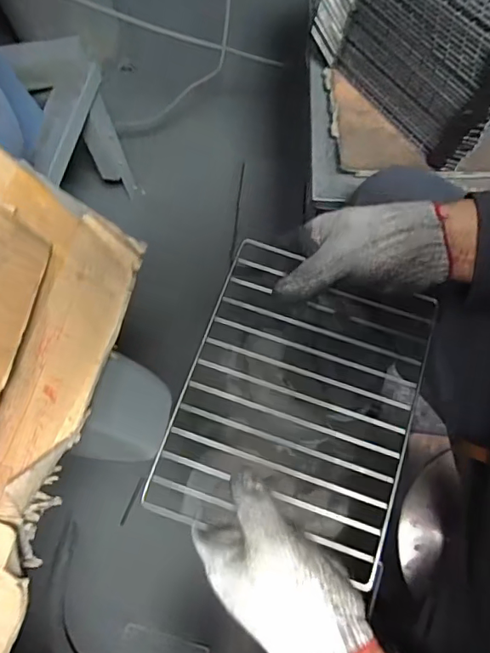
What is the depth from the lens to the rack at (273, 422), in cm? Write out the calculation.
Edge pixels: (276, 246), (185, 522)
Real span across the view ≈ 24.3 cm
Span in pixels = √((276 − 185)² + (522 − 246)²) = 291 px
Focal length ≈ 500 px
Depth = focal length × real span / span in pixels = 500 × 24.3 / 291 = 41.8 cm
